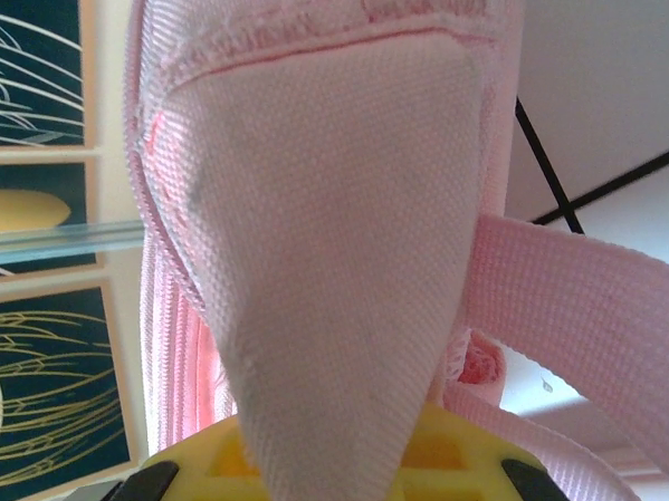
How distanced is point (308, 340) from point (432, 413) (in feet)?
0.09

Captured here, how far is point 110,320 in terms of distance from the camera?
2.559ft

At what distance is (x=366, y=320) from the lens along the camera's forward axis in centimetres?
6.7

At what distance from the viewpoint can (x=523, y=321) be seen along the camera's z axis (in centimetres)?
8.2

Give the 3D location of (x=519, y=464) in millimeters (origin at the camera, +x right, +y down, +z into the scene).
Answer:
(26, 30, 61)

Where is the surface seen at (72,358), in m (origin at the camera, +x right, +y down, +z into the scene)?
(-0.447, 0.184, 0.736)

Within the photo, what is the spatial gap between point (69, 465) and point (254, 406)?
0.81 metres

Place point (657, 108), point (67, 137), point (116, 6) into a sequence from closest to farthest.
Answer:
point (657, 108) < point (116, 6) < point (67, 137)

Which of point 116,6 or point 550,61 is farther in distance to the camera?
point 116,6

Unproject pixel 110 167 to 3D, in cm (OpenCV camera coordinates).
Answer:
(-32.8, -12.1, 63.4)

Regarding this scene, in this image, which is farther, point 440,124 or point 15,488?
point 15,488

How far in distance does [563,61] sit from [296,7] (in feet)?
0.40

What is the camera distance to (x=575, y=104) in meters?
0.15

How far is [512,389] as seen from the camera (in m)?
0.18

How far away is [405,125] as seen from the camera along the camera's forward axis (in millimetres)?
68

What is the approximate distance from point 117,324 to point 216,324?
81.7cm

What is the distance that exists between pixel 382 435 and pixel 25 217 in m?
0.81

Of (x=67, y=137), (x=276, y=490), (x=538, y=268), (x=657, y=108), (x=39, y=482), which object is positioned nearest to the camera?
(x=276, y=490)

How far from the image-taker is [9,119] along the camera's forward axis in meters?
0.49

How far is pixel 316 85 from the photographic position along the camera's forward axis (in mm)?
67

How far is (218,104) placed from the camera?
0.221ft

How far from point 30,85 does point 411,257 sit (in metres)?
0.54
